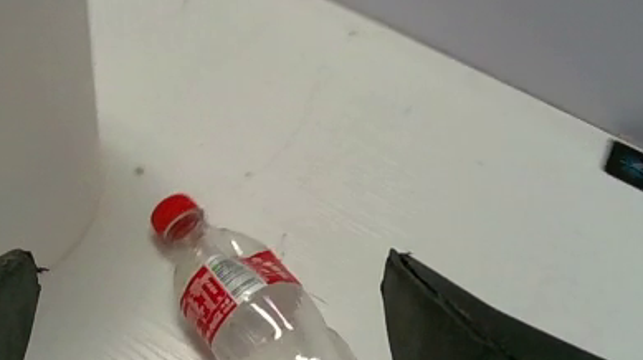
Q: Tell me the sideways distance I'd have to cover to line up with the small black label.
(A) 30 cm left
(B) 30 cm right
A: B
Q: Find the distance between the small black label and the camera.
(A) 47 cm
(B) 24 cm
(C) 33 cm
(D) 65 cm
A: A
